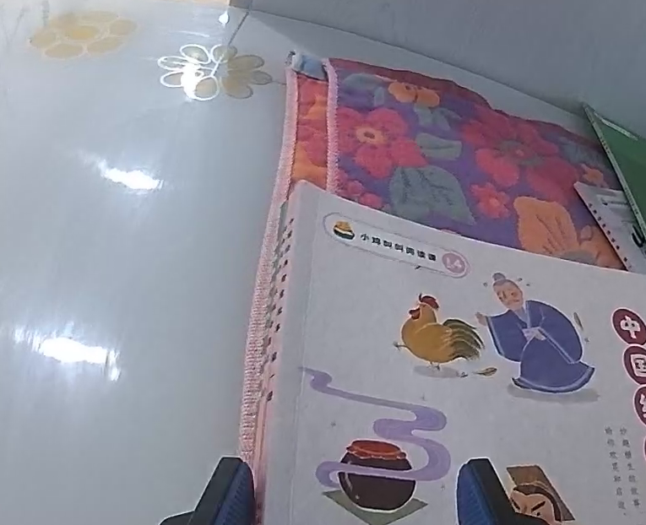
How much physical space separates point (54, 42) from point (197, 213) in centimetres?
21.8

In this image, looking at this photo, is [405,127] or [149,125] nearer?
[149,125]

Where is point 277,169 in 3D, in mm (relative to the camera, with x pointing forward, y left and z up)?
(270, 24, 49)

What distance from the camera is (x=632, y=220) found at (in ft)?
1.080

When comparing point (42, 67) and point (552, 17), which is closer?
point (42, 67)

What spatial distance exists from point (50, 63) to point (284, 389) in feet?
1.002

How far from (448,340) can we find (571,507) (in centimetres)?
6.7

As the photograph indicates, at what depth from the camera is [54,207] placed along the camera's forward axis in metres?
0.230

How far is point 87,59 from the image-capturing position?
318 millimetres

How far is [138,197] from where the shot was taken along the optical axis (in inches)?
9.67

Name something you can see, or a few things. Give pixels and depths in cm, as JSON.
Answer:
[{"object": "floral mat", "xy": [425, 155], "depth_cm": 29.9}]

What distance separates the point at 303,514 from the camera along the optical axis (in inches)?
4.53

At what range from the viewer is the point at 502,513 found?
8.5 centimetres

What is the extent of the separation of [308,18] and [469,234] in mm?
269

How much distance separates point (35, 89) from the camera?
0.287 metres

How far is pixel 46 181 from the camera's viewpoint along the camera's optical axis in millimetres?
239

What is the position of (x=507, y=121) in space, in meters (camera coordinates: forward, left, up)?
(0.373, -0.139, 0.113)

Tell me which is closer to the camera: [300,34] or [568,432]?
[568,432]
